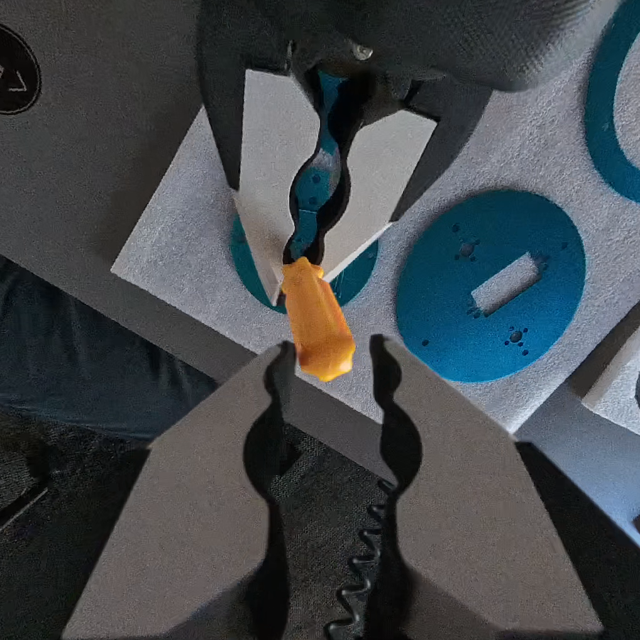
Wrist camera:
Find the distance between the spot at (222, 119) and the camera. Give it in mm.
171 millimeters

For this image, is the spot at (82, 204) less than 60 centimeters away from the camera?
Yep

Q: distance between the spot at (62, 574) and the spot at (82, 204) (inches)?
9.3 inches

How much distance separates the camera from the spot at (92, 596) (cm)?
6.5 centimeters

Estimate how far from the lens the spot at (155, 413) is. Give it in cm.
49.0 centimeters

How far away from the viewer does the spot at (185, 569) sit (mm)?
68 millimeters

